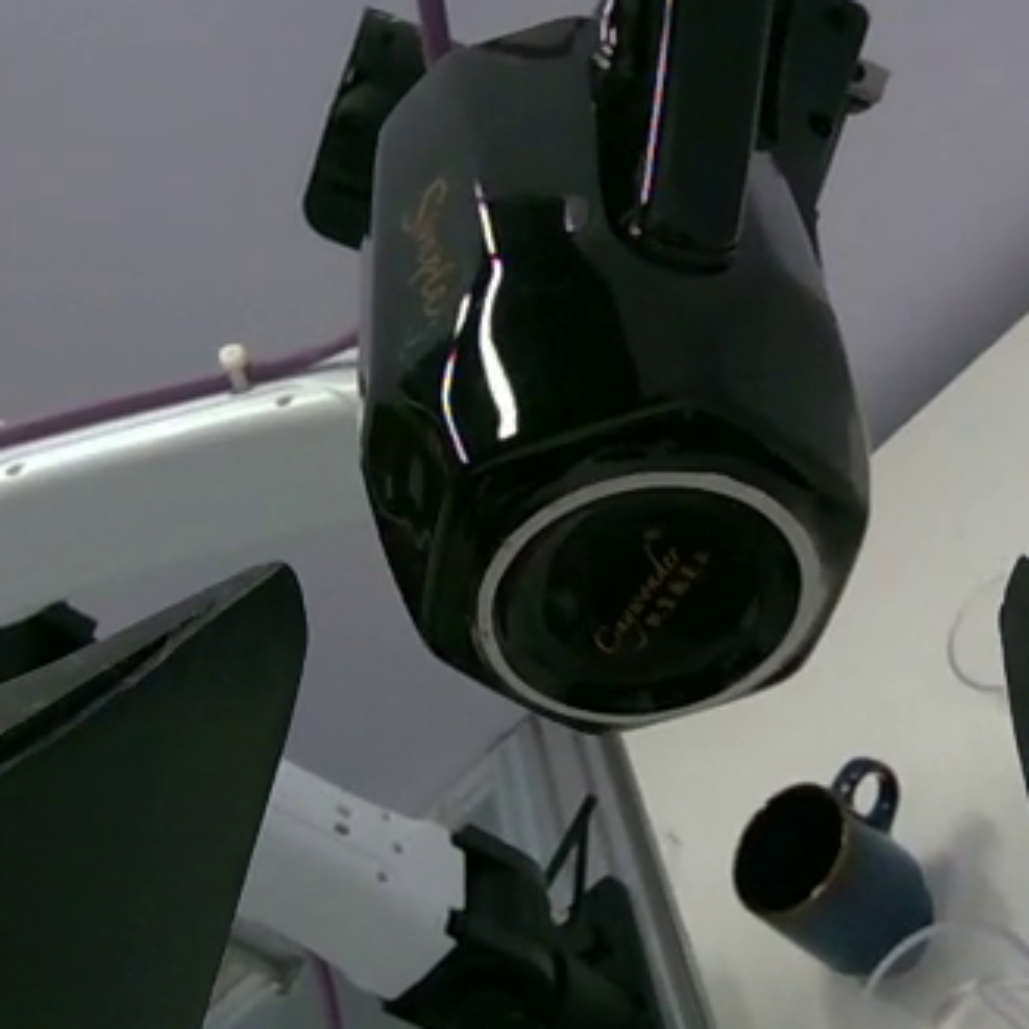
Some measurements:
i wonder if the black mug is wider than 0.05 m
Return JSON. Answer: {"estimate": true}
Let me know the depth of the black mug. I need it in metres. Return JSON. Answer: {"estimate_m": 0.529}
